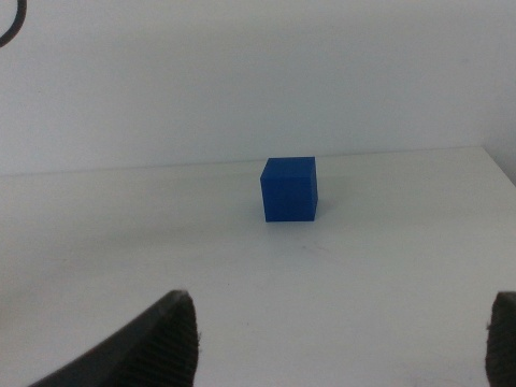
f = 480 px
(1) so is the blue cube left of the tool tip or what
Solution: Yes
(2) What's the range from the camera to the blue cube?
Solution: It's about 18.4 inches away.
